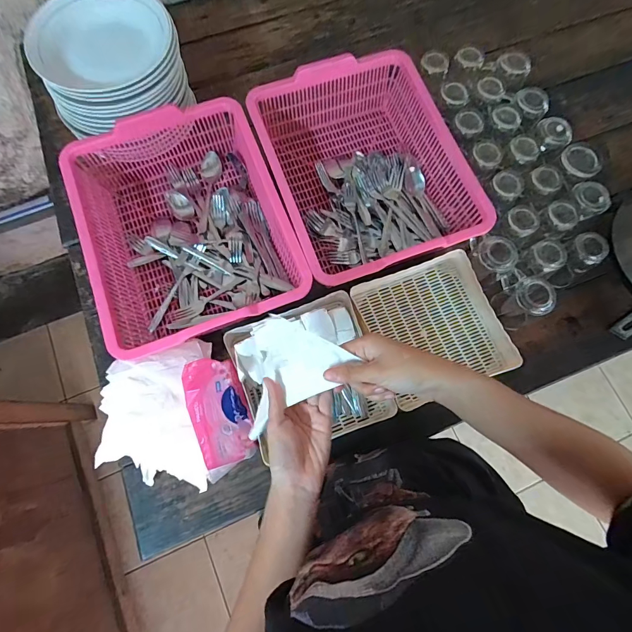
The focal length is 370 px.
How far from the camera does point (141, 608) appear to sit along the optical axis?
107.9 centimetres

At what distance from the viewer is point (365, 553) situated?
0.914ft

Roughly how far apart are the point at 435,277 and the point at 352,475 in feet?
1.241

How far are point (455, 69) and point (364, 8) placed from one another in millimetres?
316

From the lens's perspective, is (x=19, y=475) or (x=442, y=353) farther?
(x=19, y=475)

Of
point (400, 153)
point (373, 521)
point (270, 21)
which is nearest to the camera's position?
point (373, 521)

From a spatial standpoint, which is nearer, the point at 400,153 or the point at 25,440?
the point at 400,153

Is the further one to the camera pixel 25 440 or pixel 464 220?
pixel 25 440

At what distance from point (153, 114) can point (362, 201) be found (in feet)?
1.274

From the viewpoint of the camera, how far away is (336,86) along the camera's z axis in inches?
25.82

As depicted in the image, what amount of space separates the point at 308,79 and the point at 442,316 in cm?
47.8

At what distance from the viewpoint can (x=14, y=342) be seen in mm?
1302

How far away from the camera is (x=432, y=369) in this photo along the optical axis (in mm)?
331

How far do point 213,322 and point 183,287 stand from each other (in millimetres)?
139

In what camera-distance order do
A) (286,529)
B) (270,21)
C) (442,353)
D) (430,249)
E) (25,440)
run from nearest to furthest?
(286,529)
(430,249)
(442,353)
(270,21)
(25,440)

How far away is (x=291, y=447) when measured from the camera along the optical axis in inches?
13.94

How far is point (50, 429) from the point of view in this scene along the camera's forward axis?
1019mm

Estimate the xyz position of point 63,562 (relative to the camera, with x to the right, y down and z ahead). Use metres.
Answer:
(-0.603, 0.589, 0.873)

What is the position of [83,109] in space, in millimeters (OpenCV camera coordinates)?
(-395, -351, 622)

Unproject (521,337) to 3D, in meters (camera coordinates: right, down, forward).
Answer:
(0.359, 0.037, 0.640)

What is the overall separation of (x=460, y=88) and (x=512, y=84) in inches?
5.10

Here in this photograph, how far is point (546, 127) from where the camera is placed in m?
0.653

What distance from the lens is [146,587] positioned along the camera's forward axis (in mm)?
1105
